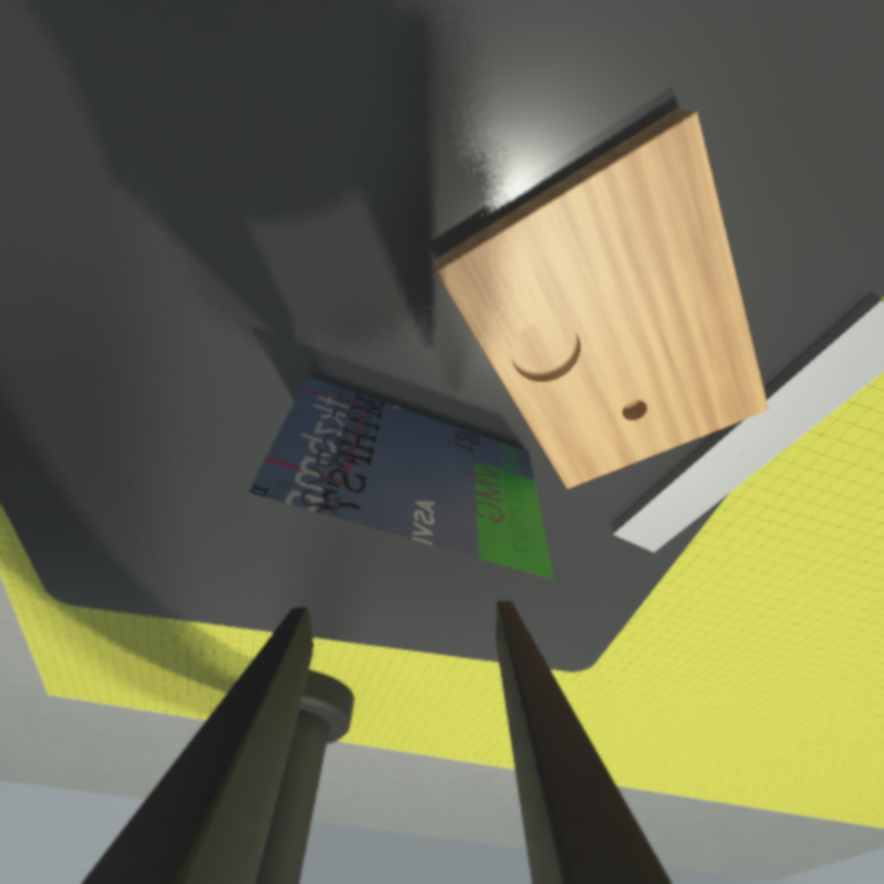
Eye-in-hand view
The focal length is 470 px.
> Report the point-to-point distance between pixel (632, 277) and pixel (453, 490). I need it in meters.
about 0.098 meters
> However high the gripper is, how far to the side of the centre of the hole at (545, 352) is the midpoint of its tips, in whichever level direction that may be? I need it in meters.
about 0.057 meters
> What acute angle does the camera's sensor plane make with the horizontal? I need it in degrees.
about 37°
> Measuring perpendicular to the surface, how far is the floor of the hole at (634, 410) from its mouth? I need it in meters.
about 0.008 meters
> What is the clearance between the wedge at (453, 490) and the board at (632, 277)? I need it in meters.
about 0.010 meters
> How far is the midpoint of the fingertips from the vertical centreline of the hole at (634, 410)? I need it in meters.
about 0.086 meters
